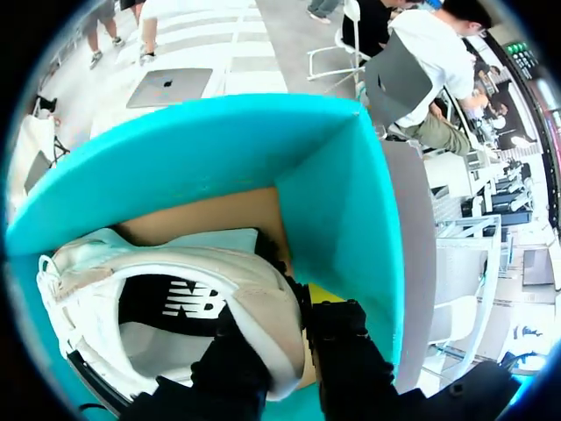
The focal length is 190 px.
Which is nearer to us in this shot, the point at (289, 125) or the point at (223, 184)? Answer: the point at (289, 125)
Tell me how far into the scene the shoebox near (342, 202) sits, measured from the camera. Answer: 3.5 in
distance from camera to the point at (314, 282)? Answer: 6.0 in
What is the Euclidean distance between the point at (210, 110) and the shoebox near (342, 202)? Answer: 2.8 in
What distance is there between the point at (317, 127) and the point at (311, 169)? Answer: 1.6 in
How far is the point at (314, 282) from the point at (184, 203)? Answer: 5.5 in
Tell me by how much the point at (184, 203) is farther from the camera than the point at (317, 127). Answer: 3.2 in
